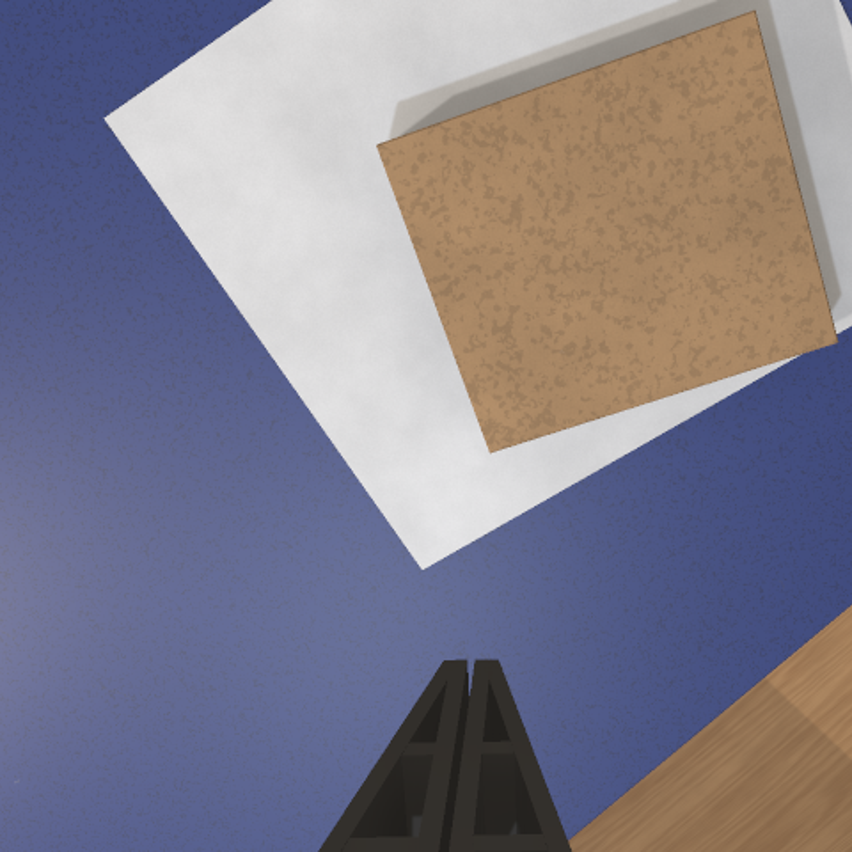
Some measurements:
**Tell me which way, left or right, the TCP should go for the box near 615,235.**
right

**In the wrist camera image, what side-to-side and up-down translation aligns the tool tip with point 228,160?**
left by 0.119 metres, up by 0.064 metres

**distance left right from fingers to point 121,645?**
left by 0.193 metres

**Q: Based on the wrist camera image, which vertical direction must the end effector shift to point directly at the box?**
up

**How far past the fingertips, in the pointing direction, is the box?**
0.267 metres

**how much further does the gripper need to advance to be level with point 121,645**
0.297 metres

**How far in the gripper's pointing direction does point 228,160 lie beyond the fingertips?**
0.296 metres

